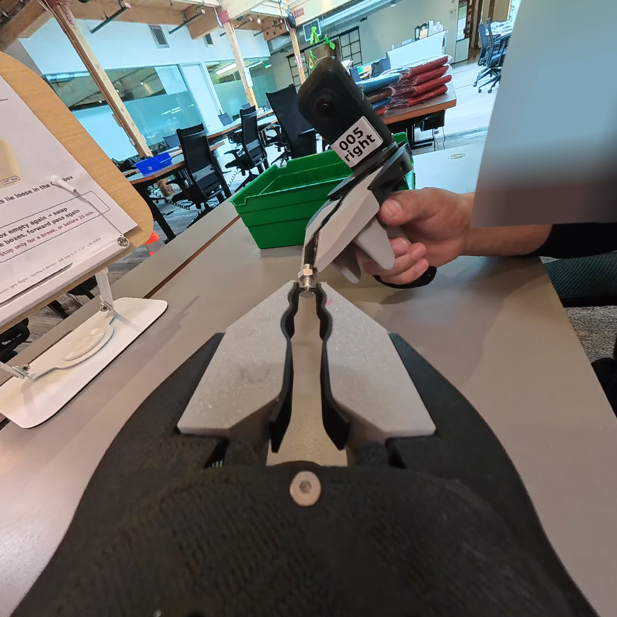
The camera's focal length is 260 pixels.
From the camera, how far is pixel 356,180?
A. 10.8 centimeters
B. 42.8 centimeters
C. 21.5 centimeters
C
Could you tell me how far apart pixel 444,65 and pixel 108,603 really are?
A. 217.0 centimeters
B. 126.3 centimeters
A
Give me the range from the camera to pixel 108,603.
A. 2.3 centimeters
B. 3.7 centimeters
B
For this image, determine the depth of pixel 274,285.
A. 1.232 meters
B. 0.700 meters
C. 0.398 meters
C
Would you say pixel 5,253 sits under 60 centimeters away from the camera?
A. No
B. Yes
B
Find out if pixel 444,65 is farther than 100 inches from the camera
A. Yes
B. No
B
